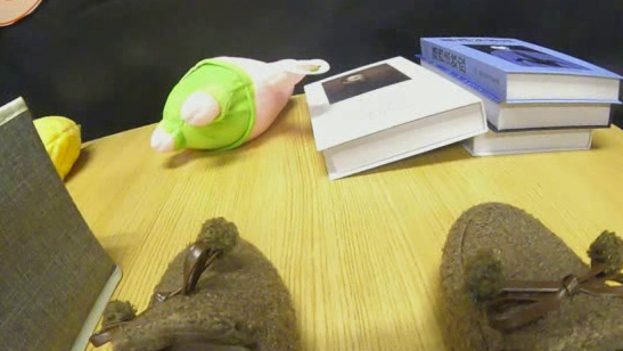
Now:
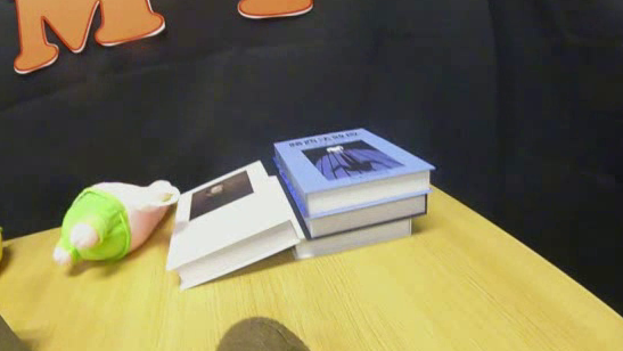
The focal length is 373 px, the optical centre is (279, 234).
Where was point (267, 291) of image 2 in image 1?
[450, 186]
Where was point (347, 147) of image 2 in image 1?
[513, 48]
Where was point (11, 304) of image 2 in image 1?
[89, 203]
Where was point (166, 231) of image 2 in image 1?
[293, 120]
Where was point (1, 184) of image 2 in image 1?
[82, 86]
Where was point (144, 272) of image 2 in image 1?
[272, 162]
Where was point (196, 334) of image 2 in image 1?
[368, 233]
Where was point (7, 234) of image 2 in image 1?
[86, 134]
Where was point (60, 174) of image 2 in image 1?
[152, 75]
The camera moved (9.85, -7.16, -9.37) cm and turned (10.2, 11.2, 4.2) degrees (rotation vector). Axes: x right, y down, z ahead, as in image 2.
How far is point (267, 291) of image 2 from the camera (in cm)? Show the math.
In image 1: (450, 186)
Lens distortion: too large to triangulate
Estimated depth ≈ 41.1 cm
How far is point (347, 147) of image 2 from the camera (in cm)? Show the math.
In image 1: (513, 48)
Lens distortion: too large to triangulate
Estimated depth ≈ 53.4 cm
